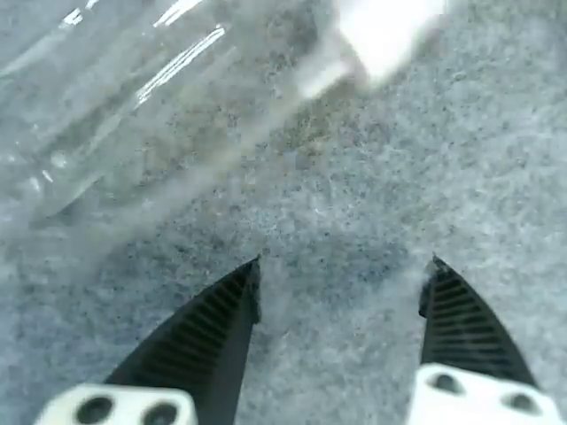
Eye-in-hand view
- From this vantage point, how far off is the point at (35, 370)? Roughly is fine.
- 14cm.
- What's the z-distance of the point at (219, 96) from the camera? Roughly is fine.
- 13cm.
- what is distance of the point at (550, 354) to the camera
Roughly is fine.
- 12cm.
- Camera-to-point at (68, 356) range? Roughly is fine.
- 14cm.
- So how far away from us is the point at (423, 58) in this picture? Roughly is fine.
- 13cm.
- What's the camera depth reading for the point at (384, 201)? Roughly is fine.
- 13cm.
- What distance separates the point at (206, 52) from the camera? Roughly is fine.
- 14cm.
